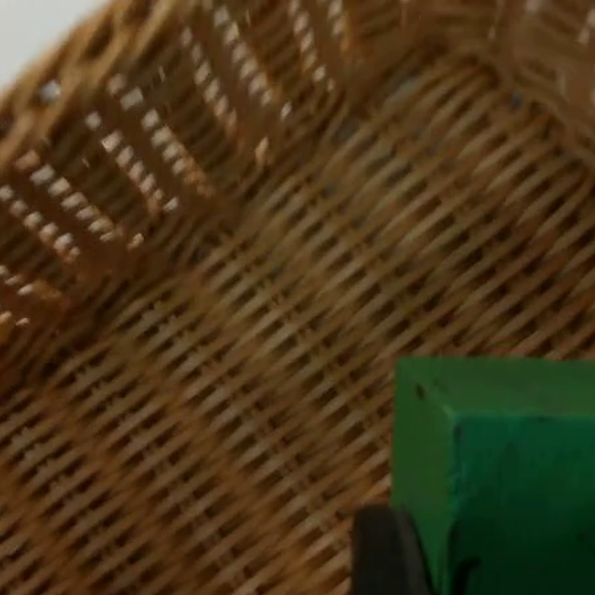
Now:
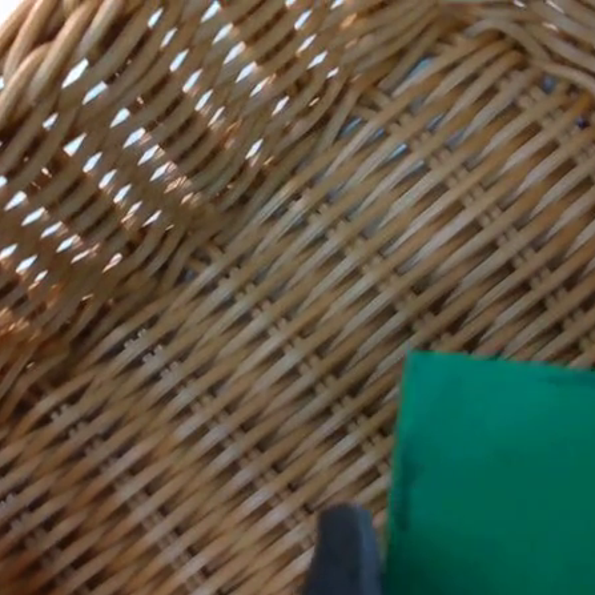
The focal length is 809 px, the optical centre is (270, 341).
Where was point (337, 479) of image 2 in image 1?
[327, 434]
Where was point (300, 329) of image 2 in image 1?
[296, 305]
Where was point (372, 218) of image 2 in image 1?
[361, 210]
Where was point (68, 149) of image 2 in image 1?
[107, 146]
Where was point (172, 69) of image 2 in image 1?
[197, 82]
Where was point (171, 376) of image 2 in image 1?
[181, 342]
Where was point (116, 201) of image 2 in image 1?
[142, 191]
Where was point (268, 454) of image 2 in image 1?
[266, 412]
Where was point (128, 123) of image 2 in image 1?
[158, 125]
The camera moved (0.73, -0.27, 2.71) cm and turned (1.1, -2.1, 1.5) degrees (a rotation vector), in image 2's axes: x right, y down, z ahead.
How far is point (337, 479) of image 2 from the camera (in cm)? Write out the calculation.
Match in image 1: (327, 434)
Lens distortion: small
Corrected for the turn = (327, 434) rotated by (-1.1, 2.1, -1.5) degrees = (360, 448)
Disparity in y = 448 - 479 = -31 px
Pixels from centre = 448 - 341 = 107 px
Depth = (focal length * move down - pixels from centre * move ahead) / disparity = (809 * (-0.27) - 107 * 2.71) / (-31) = (-218.43 - 289.97) / (-31) = -508.4 / (-31) = 16.4 cm
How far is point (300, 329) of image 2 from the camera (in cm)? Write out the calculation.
Match in image 1: (296, 305)
Lens distortion: small
Corrected for the turn = (296, 305) rotated by (-1.1, 2.1, -1.5) degrees = (325, 319)
Disparity in x = 325 - 300 = 25 px
Pixels from centre = 325 - 270 = 55 px
Depth = (focal length * move right - pixels from centre * move ahead) / disparity = (809 * 0.73 - 55 * 2.71) / 25 = (590.57 - 149.05) / 25 = 441.52 / 25 = 17.7 cm
